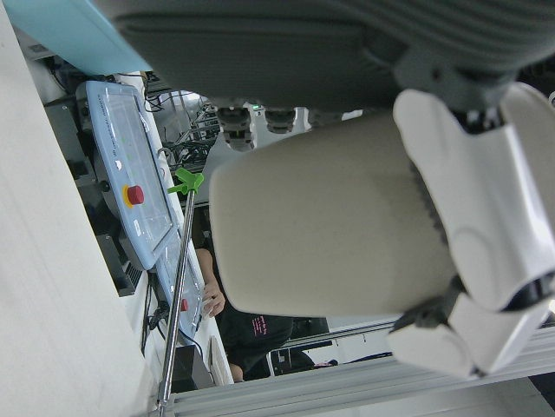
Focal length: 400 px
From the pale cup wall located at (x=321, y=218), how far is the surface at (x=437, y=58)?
5.2cm

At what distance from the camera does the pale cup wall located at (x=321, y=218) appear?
10.9cm

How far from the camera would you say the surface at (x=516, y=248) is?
7.4cm

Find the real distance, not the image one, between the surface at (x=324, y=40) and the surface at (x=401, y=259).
5.8cm

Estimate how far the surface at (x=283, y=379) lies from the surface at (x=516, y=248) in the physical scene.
60.9cm

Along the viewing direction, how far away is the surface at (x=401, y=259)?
10.4cm

